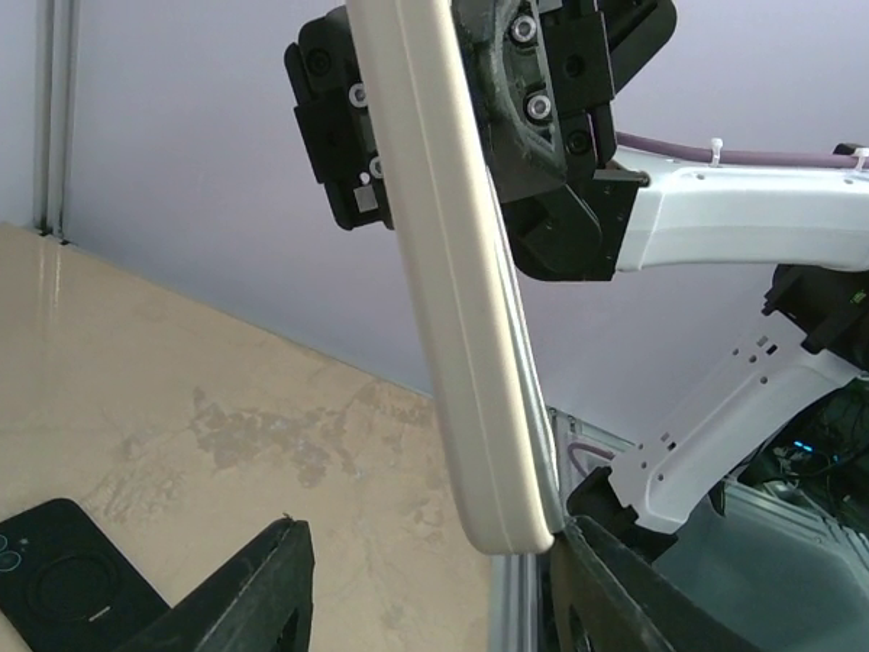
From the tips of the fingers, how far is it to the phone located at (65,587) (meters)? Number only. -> 0.41
